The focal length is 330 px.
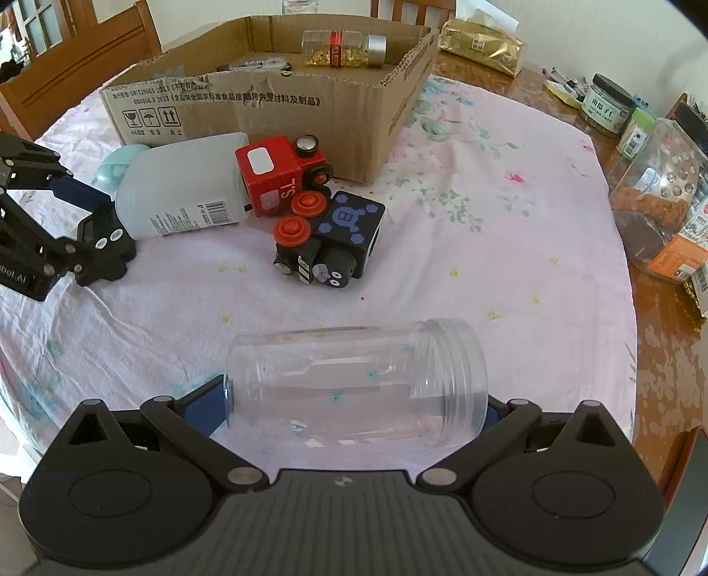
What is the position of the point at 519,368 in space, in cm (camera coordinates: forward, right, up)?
(15.3, 9.3, -3.4)

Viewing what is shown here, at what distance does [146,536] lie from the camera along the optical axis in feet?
0.113

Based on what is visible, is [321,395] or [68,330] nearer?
[321,395]

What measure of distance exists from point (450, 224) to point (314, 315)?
106mm

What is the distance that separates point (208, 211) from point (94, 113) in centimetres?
36.6

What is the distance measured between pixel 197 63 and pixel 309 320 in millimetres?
333

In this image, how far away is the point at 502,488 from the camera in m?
0.048

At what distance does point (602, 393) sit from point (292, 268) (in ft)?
0.632

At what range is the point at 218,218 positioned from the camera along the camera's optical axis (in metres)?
0.183

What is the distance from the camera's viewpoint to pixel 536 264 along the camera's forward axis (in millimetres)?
186

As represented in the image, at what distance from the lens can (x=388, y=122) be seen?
0.181 metres

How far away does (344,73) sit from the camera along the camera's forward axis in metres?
0.292

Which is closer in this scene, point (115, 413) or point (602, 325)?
point (115, 413)

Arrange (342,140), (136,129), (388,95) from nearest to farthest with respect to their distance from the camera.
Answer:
(388,95)
(342,140)
(136,129)

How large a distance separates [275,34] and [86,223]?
1.081ft

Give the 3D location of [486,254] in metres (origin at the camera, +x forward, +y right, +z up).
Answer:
(0.188, 0.088, 0.030)

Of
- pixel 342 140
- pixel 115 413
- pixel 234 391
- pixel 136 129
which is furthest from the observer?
pixel 136 129

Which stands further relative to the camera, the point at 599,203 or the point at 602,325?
the point at 599,203

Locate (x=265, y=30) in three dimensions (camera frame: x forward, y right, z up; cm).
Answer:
(30.8, -10.0, 35.4)

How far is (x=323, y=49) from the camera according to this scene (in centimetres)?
27.3

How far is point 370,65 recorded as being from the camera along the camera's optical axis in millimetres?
298

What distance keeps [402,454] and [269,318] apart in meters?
0.092

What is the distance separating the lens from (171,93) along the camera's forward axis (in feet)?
0.573
